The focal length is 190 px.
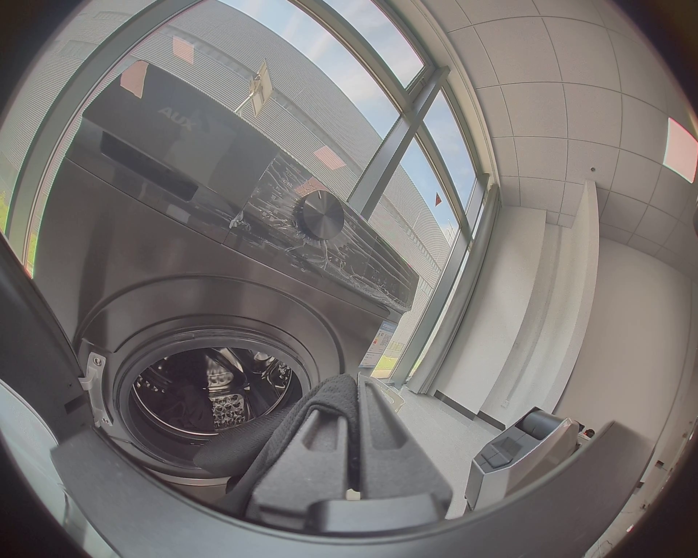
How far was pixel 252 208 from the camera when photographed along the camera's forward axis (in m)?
0.165

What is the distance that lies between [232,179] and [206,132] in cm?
5.6

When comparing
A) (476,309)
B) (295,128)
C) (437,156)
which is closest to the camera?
(295,128)

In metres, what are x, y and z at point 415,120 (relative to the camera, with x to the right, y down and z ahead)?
(0.436, -1.031, 0.966)

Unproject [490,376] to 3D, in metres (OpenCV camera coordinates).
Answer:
(1.633, 1.142, 1.706)

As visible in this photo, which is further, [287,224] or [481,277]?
[481,277]

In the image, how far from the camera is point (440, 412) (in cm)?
161.3

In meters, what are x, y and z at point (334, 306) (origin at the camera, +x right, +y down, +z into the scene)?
(-0.021, 0.042, 0.276)

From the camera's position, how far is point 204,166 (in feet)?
0.419

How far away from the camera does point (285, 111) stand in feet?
2.255

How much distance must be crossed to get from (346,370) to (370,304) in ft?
0.467

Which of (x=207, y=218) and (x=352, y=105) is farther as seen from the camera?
(x=352, y=105)

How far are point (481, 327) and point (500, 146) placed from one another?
2140 millimetres

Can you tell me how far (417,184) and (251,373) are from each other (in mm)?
1581

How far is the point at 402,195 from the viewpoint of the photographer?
1.281m

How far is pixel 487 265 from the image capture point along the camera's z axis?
6.937 ft

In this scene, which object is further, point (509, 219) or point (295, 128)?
point (509, 219)

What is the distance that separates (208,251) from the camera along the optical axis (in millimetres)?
158

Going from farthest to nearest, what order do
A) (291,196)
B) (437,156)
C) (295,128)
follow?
(437,156), (295,128), (291,196)

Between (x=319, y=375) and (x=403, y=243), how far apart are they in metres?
1.291

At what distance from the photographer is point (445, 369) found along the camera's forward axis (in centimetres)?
202.6

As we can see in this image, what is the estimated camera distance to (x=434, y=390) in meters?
2.002

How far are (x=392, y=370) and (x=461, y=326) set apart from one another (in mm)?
1013
